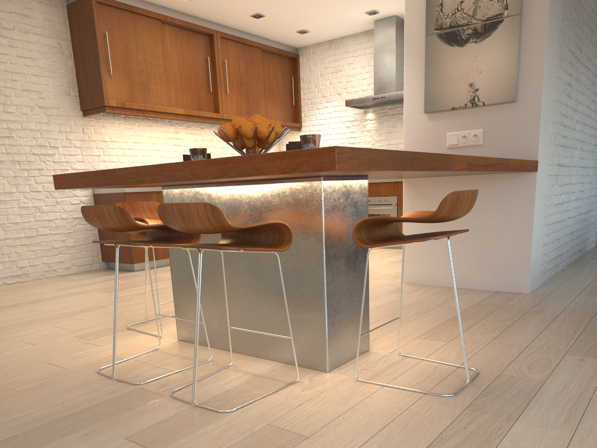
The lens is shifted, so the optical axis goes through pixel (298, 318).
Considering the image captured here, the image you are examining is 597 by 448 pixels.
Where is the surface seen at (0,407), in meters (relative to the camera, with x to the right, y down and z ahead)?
(-1.19, 0.36, 2.04)

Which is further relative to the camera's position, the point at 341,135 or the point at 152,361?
the point at 341,135

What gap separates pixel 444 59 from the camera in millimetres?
3639

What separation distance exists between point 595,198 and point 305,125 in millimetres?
4113

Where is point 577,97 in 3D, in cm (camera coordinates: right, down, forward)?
(230, -183, 420)

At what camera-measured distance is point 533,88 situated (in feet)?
11.0

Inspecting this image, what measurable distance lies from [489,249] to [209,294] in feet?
7.32

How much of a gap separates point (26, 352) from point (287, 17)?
5.25 metres

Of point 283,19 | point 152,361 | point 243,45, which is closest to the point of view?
point 152,361

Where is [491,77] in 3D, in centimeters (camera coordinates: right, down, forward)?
(132, -165, 348)

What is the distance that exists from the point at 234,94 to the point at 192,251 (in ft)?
15.5

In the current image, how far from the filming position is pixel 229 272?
249 cm

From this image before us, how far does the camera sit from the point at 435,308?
11.0 ft

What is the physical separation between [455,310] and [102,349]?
7.06 feet

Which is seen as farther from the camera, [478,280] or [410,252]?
[410,252]

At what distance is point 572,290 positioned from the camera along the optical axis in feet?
12.2

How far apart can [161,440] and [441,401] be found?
102 cm

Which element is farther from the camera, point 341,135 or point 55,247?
point 341,135

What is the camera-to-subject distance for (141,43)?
5.45 m

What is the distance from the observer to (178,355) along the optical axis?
2.60 metres

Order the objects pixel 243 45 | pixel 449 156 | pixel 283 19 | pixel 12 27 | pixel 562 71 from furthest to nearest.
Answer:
1. pixel 243 45
2. pixel 283 19
3. pixel 12 27
4. pixel 562 71
5. pixel 449 156

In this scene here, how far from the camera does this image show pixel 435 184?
3.90 meters

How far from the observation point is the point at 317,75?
7.38m
